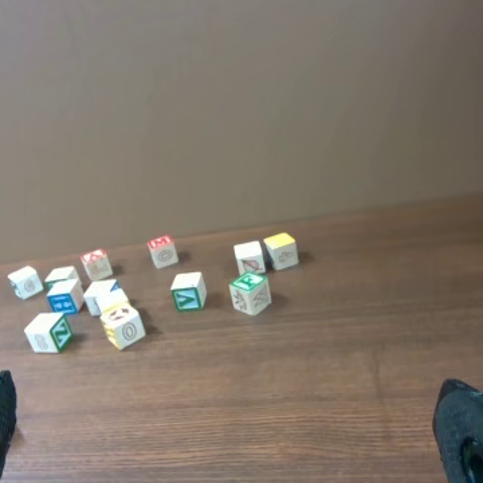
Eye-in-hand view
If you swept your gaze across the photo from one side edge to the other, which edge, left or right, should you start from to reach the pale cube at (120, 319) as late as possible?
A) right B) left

A)

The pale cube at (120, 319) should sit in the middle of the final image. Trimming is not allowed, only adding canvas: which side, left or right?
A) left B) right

A)

